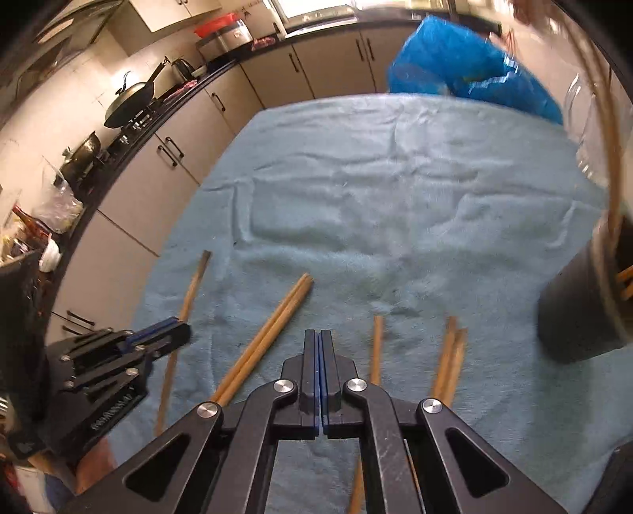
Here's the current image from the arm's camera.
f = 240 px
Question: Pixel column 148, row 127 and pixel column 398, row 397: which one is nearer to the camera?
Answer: Pixel column 398, row 397.

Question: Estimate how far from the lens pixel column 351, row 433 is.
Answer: 6.6 cm.

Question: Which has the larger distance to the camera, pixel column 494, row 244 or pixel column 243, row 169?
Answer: Pixel column 243, row 169.

